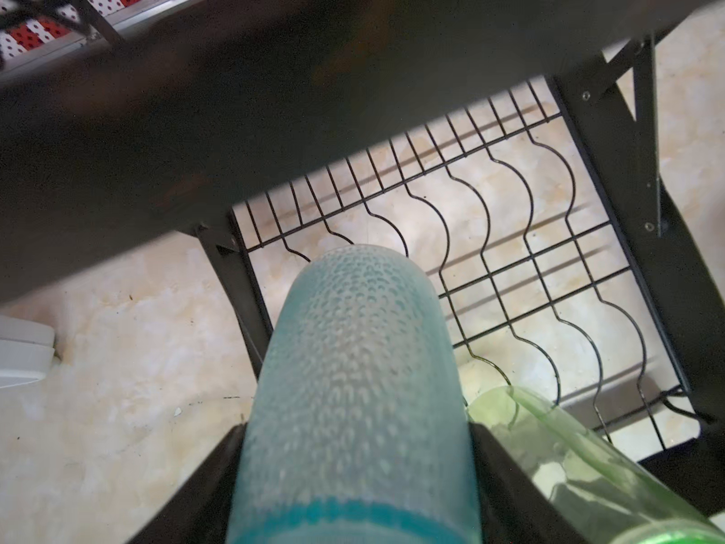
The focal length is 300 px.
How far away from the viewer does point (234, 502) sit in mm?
71

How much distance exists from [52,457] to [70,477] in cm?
2.3

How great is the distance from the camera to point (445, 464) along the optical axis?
0.073 metres

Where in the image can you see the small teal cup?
(354, 339)

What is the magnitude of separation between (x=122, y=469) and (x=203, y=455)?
71mm

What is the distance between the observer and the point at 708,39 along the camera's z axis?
27.3 centimetres

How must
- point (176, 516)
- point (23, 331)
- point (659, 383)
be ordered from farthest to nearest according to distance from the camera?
point (659, 383)
point (23, 331)
point (176, 516)

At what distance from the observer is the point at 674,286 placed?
0.700 ft

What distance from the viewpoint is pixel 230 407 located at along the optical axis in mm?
260

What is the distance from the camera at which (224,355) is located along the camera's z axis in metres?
0.263

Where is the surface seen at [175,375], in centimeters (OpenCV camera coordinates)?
(-16.2, 8.3, 26.3)

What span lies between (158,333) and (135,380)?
0.042 meters

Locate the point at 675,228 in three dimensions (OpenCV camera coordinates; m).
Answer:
(0.201, -0.026, 0.199)

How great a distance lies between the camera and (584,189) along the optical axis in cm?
24.6

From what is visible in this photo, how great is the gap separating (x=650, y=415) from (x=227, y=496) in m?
0.301

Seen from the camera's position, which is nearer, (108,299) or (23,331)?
(23,331)

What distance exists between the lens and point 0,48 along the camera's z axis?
0.995 ft
